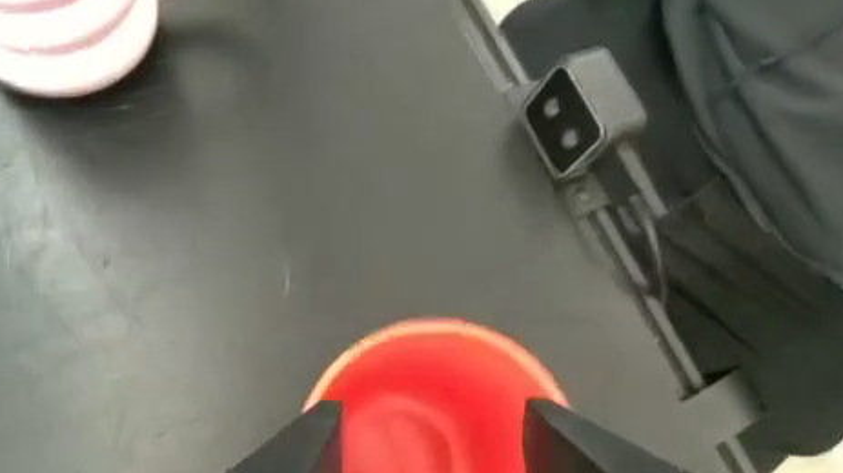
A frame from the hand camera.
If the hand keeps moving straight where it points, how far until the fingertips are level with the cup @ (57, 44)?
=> 16.9 centimetres.
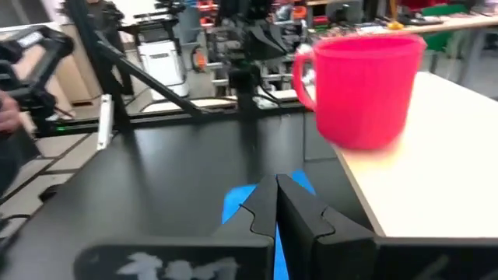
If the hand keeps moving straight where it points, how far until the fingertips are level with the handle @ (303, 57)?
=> 19.3 centimetres.
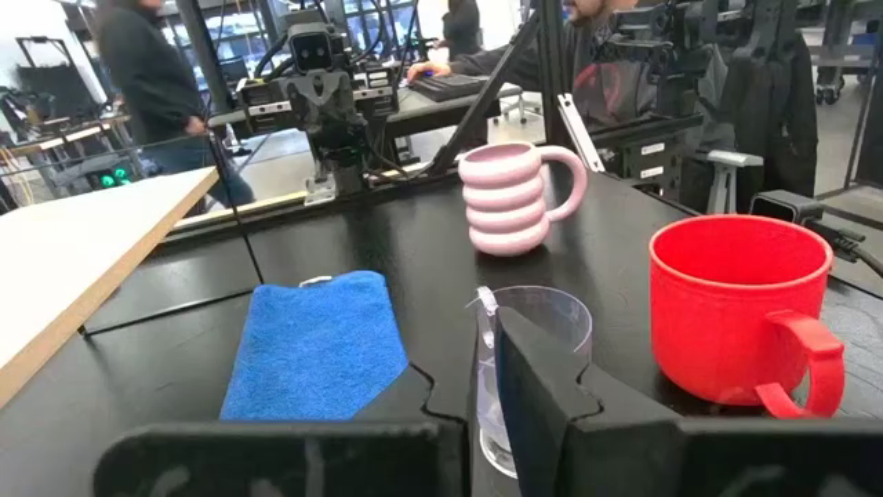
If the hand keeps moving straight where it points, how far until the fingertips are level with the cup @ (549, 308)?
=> 13.0 centimetres.
